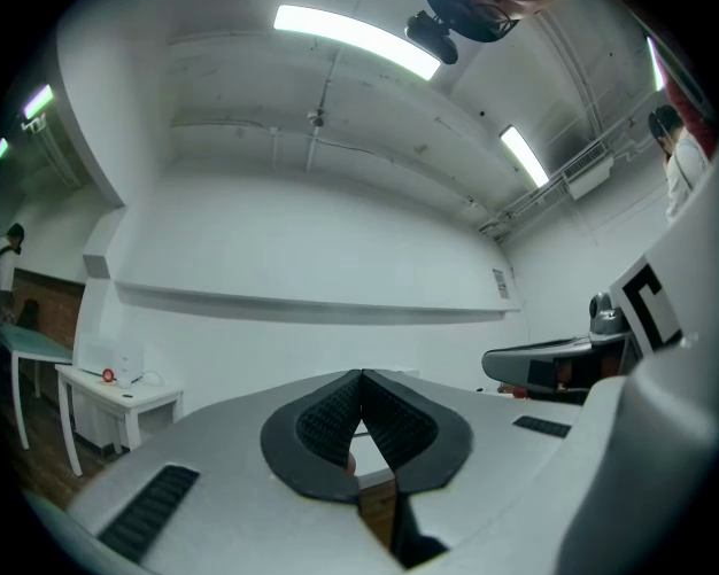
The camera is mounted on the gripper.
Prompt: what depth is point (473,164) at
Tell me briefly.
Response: That's 180 centimeters.

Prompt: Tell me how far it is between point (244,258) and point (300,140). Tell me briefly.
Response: 135 centimeters

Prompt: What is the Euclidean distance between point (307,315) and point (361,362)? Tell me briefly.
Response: roughly 58 centimeters

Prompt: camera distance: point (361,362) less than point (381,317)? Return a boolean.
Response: true

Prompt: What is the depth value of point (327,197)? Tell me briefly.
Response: Maybe 166 centimeters.

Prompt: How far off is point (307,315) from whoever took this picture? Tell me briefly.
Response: 134 centimeters, roughly.

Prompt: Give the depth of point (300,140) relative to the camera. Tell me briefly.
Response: It's about 140 centimeters away.

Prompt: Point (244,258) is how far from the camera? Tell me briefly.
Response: Depth: 115 centimeters.

